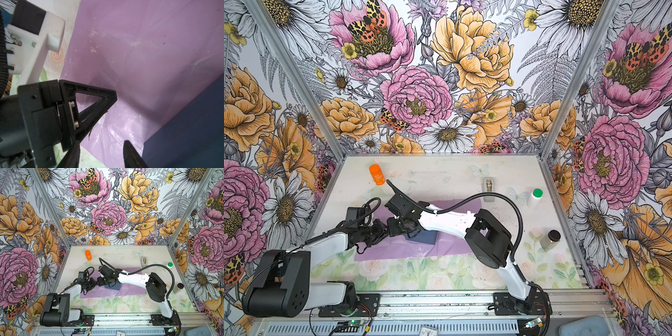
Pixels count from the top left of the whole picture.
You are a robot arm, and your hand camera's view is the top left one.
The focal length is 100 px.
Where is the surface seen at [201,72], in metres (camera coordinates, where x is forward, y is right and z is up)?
(0.125, 0.101, 0.011)

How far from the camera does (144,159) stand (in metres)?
0.143

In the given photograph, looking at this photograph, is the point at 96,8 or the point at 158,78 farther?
the point at 96,8

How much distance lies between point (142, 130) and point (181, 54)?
106mm

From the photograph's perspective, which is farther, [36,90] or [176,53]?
[176,53]

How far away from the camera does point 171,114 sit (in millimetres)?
134

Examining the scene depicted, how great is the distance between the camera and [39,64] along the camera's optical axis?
9.7 cm

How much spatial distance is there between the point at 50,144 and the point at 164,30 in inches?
6.74

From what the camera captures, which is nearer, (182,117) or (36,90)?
(36,90)

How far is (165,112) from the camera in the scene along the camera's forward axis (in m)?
0.136

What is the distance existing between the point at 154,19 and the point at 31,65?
15.7cm

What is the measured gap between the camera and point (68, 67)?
202mm

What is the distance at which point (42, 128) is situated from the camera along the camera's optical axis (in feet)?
0.212

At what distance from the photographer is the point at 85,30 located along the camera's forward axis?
18.6 cm

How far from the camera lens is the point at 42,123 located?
0.065m

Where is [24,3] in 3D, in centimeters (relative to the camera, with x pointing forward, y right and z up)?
(9.2, -8.6, 7.3)

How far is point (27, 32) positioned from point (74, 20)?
12.6cm
